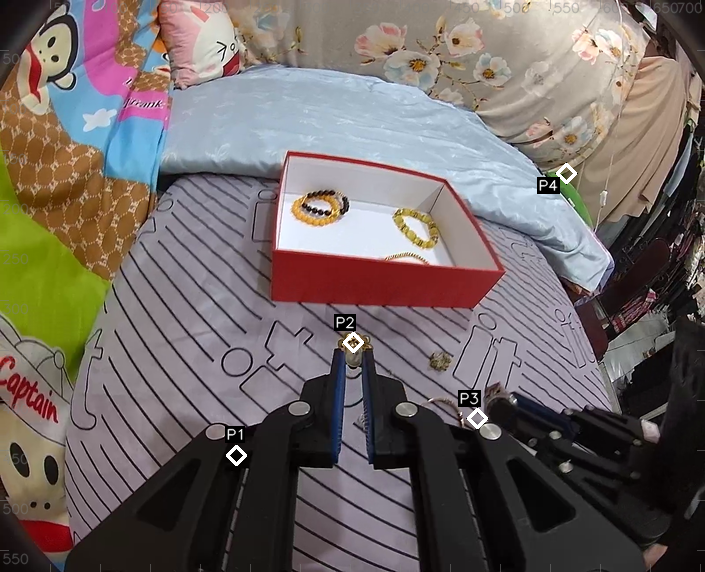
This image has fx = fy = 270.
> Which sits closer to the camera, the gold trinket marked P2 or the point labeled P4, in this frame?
the gold trinket marked P2
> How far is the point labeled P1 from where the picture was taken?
0.062 m
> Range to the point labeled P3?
0.214 m
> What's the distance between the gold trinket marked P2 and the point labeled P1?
0.082 m
